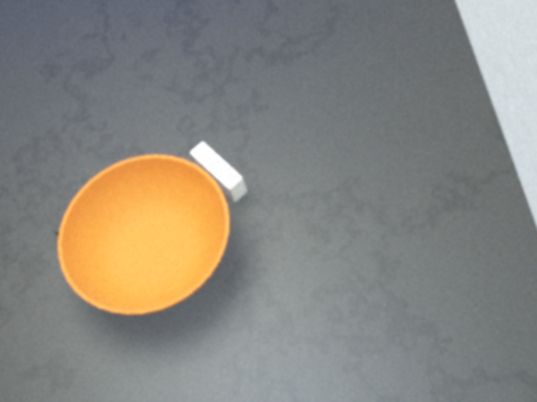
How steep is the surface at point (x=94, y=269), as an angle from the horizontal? 44 degrees
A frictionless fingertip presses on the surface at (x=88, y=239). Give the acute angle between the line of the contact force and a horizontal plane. 41 degrees
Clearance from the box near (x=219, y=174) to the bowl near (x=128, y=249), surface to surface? 16 mm
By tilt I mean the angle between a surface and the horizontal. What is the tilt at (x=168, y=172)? 62 degrees
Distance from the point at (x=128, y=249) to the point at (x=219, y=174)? 119 mm
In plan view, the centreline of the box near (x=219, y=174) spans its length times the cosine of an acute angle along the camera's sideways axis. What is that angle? 48 degrees
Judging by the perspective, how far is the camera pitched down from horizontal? 60 degrees
